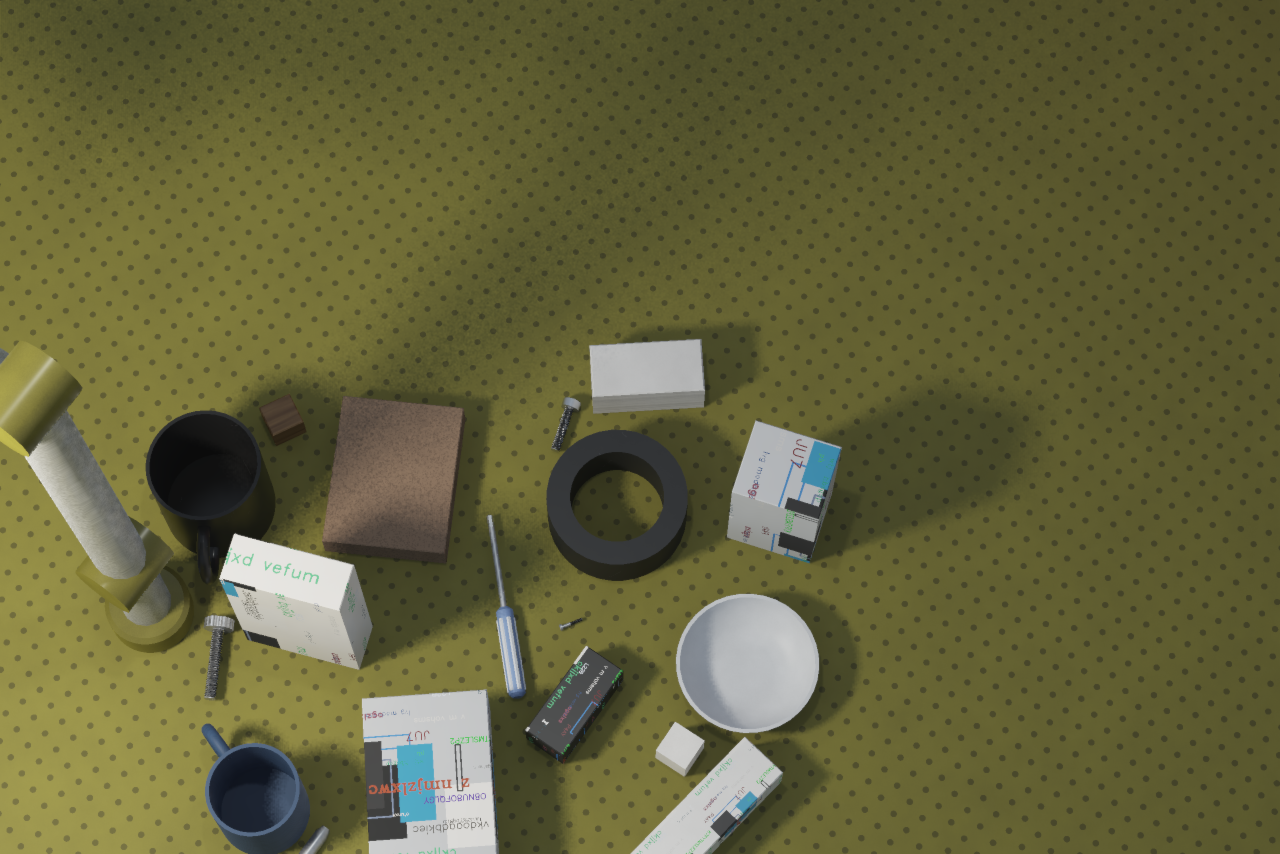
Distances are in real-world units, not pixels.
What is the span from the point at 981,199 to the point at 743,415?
0.927 feet

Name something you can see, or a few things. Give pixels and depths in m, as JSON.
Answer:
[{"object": "bolt", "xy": [565, 420], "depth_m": 2.521}, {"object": "mug", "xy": [210, 485], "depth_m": 2.508}]

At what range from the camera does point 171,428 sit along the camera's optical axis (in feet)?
7.950

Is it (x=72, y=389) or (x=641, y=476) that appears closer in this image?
(x=72, y=389)

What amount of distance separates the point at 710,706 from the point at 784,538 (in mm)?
147

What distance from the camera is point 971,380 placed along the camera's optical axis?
254.5cm

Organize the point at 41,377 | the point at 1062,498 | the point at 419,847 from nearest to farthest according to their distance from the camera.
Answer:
the point at 41,377 < the point at 419,847 < the point at 1062,498

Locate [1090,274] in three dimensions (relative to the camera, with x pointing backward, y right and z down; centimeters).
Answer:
(-257.6, 38.0, -12.9)

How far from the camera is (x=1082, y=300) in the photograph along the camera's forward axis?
2.569 metres

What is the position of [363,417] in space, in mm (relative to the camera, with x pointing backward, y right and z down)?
(-2501, -227, -8)

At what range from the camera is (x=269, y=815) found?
2421 millimetres

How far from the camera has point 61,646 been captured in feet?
8.098

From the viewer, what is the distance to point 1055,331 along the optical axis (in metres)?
2.560

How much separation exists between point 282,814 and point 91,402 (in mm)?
388

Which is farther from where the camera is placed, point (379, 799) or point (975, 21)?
point (975, 21)

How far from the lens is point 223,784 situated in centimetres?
240.5

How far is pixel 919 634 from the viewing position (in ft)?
8.120

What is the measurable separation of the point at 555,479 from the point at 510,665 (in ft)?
0.506
